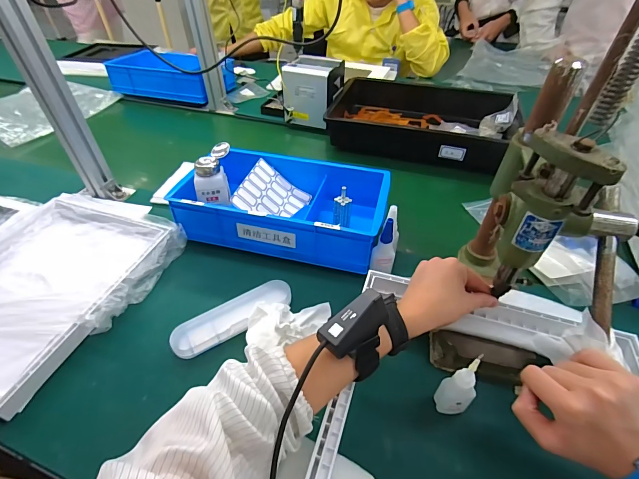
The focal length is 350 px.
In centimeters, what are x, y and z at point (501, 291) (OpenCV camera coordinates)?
(22.3, 6.4, 42.7)

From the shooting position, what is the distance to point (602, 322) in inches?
13.56

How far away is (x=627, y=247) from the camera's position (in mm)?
593

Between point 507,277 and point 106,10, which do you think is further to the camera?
point 106,10

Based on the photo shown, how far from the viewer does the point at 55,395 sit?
436mm

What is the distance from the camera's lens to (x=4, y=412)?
40.2 cm

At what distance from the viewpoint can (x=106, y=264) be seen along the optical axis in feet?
1.81

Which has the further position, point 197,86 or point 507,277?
point 197,86

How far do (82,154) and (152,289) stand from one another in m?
0.31

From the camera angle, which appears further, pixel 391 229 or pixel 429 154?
pixel 429 154

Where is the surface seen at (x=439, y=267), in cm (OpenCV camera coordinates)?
(14.5, 3.4, 42.0)

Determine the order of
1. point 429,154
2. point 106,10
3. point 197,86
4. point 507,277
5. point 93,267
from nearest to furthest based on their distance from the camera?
point 507,277
point 93,267
point 429,154
point 197,86
point 106,10

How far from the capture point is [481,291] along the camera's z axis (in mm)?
430

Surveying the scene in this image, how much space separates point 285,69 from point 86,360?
70.0 centimetres

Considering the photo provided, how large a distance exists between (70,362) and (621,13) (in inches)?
63.32

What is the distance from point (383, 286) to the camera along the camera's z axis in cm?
49.7

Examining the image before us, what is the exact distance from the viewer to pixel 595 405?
295 mm

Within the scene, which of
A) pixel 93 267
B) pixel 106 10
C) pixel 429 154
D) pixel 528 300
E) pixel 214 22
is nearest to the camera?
pixel 528 300

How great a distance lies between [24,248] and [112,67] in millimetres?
649

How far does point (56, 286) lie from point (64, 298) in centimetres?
2.9

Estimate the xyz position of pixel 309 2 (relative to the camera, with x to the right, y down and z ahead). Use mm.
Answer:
(-35, -842, 1205)

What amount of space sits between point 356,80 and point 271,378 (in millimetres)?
846

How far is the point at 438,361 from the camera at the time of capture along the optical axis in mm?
454
